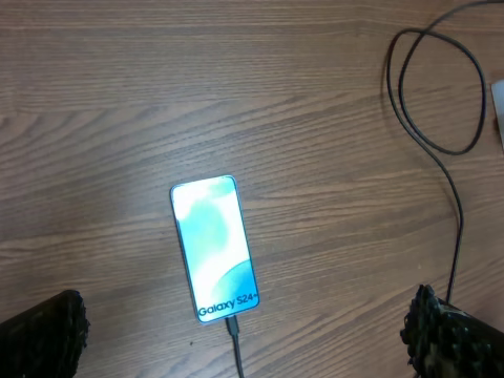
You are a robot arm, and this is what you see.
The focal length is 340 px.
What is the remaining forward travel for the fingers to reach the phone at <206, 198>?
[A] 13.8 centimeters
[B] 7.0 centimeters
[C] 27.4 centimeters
[C]
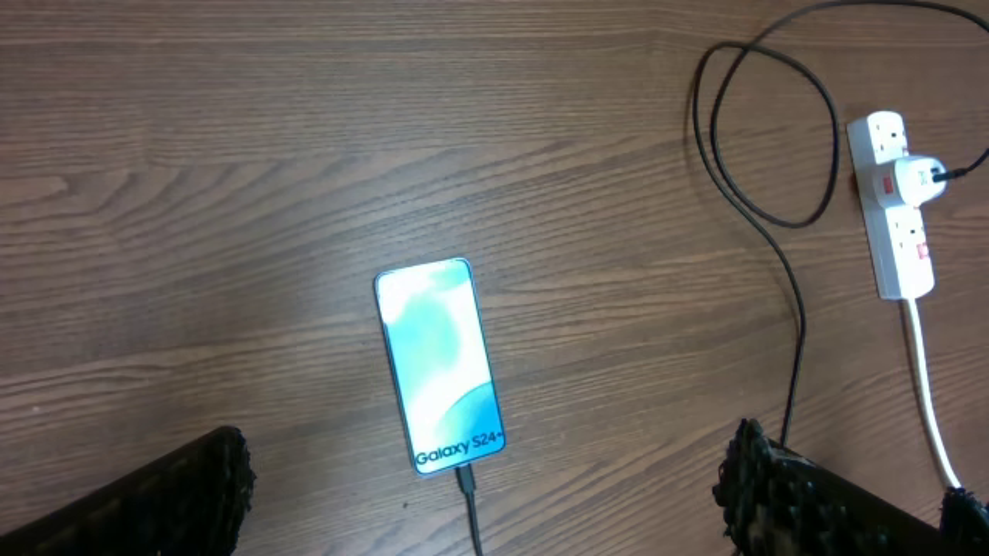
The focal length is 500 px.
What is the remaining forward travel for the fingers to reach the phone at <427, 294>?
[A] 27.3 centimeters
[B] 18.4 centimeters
[A]
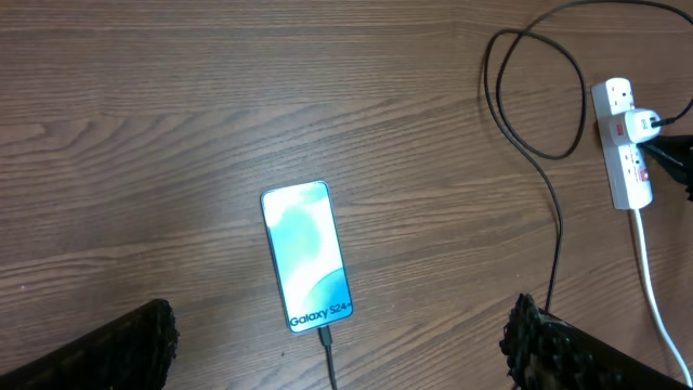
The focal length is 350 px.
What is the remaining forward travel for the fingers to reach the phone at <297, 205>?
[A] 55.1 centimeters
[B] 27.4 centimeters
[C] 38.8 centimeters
[B]
